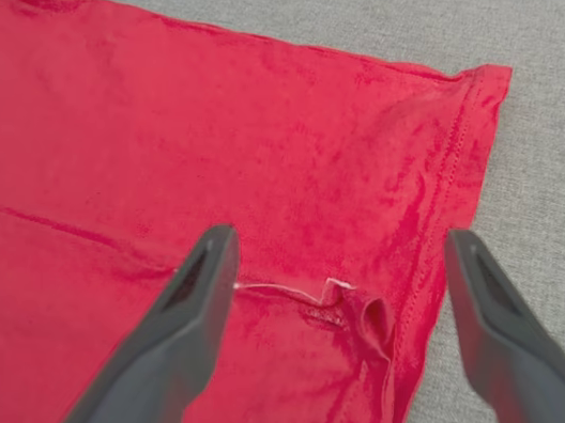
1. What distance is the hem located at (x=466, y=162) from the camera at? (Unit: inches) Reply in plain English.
Relative to the camera, the hem located at (x=466, y=162) sits at a depth of 8.5 inches.
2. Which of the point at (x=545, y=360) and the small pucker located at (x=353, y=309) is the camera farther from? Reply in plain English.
Out of the point at (x=545, y=360) and the small pucker located at (x=353, y=309), the one further from the camera is the small pucker located at (x=353, y=309).
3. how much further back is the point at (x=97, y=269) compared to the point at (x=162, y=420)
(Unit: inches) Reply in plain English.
With the point at (x=162, y=420) set to zero depth, the point at (x=97, y=269) sits at 5.7 inches.
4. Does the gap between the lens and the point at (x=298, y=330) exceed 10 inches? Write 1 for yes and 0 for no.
0
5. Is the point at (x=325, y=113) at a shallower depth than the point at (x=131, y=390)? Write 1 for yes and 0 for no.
0
